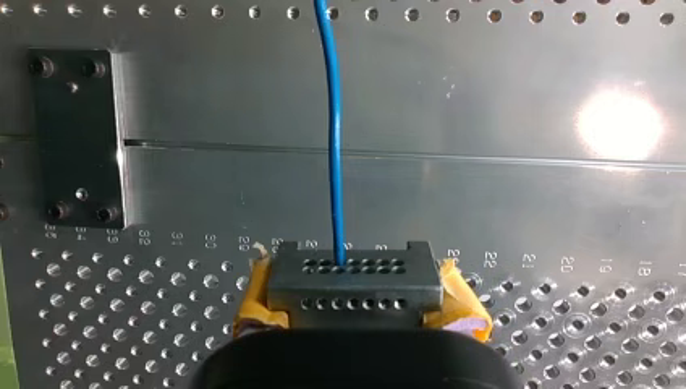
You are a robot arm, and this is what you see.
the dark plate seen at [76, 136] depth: 27.5 centimeters.
